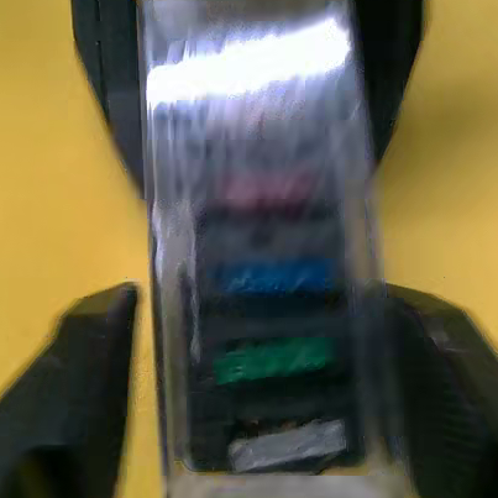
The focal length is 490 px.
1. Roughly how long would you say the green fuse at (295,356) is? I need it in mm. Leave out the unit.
23
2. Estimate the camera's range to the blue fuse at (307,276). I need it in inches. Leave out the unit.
3.8
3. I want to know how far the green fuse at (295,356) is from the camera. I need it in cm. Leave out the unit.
9.4
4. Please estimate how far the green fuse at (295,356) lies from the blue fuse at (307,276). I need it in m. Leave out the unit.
0.016
